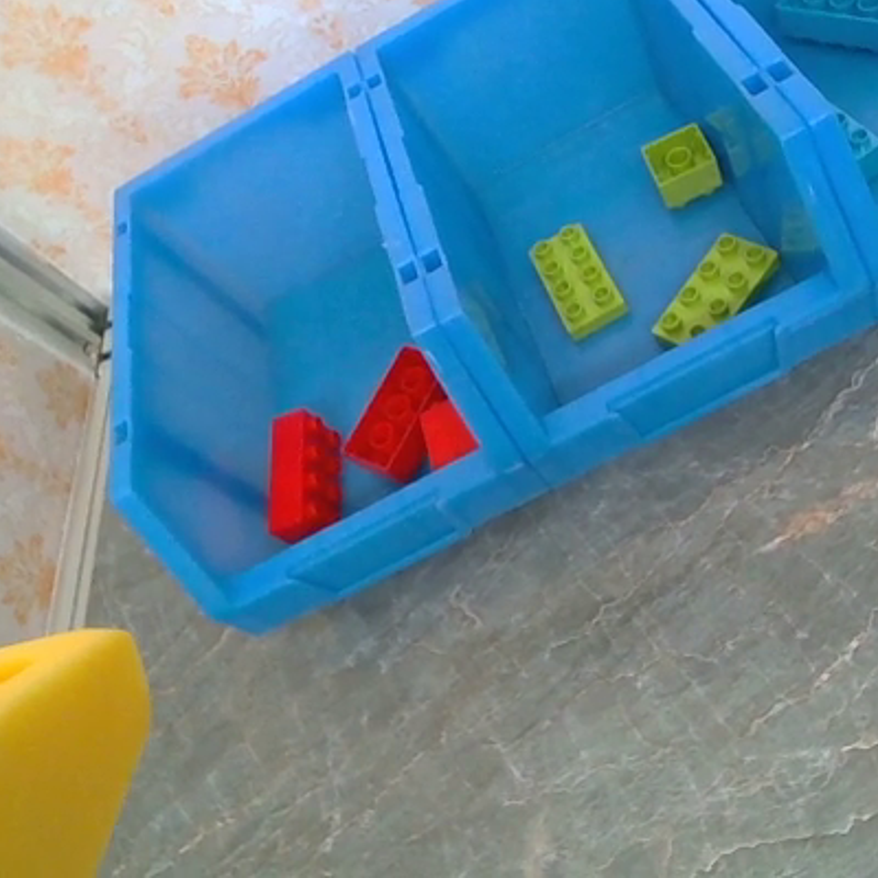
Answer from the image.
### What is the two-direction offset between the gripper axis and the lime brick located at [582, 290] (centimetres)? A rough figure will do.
It's 1 centimetre right and 9 centimetres down in the gripper's frame.

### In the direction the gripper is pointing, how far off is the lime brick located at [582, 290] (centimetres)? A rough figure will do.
Around 34 centimetres forward.

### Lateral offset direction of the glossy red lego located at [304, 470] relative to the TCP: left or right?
The answer is left.

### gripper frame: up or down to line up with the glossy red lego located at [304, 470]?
Move down.

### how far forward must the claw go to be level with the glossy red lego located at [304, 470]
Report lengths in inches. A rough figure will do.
11 inches in the pointing direction.

